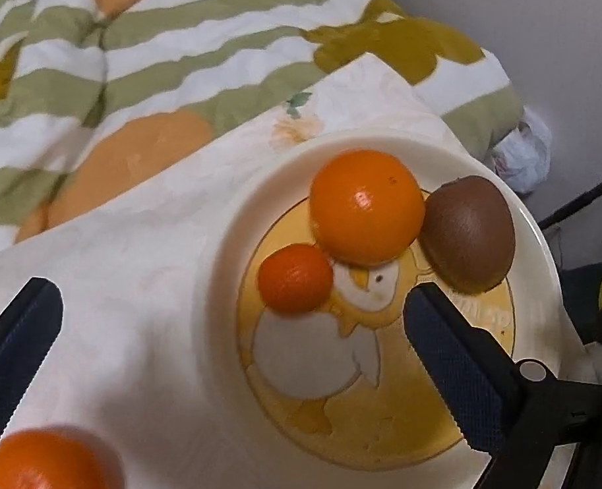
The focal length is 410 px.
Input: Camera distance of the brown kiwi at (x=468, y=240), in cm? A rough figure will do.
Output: 20
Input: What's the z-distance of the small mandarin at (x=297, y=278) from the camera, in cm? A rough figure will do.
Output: 18
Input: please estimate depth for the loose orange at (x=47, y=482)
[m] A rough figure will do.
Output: 0.12
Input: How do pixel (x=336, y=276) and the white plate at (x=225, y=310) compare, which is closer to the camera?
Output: white plate at (x=225, y=310)
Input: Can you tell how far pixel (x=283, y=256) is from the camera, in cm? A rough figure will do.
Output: 19
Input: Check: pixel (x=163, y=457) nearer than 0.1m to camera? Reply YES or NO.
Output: NO
